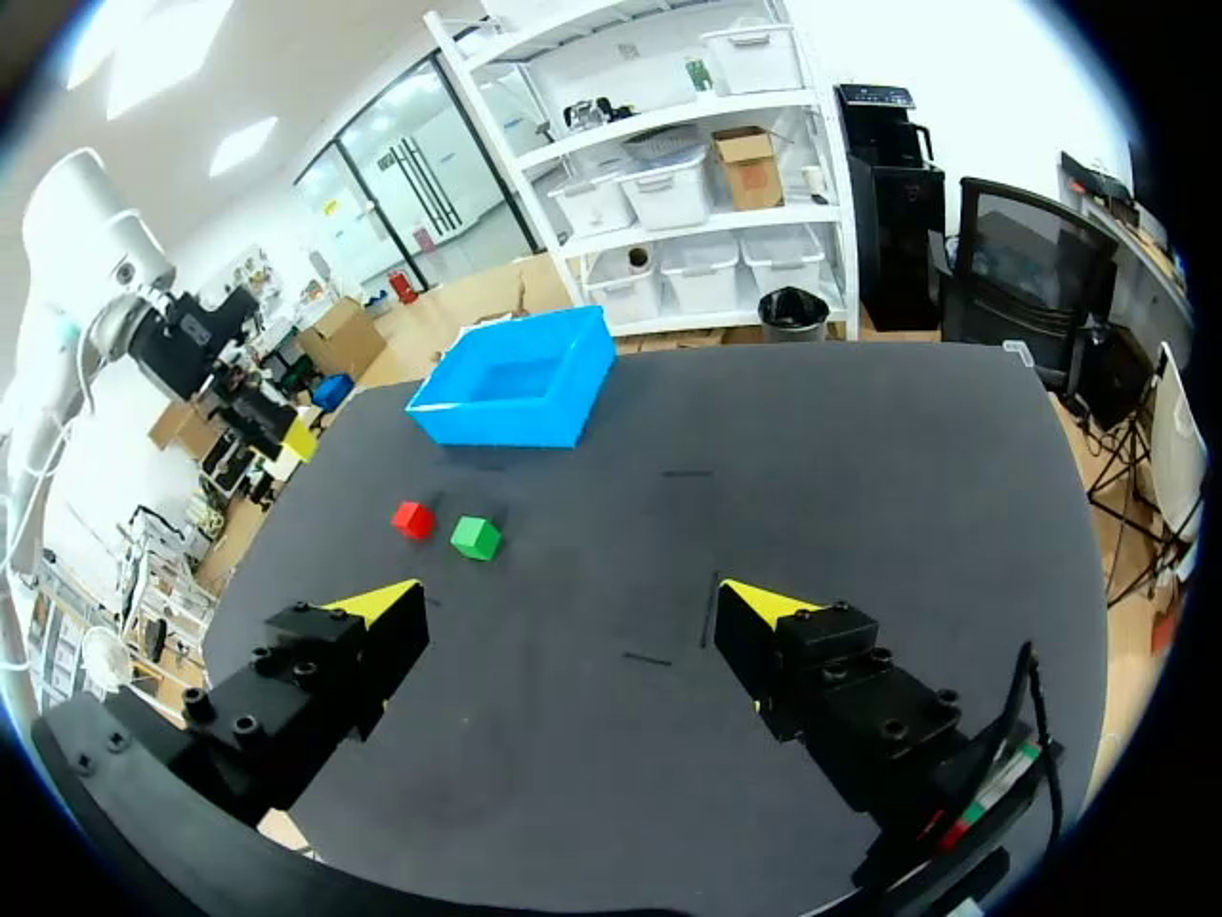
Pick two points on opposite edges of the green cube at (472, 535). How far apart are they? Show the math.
True size ≈ 4.5 cm
Opposite edges: (455, 527), (498, 549)
Apparent size = √((498 - 455)² + (549 - 527)²) = 48 px
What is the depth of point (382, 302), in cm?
400.3
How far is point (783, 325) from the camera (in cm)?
123.5
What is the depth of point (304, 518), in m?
0.541
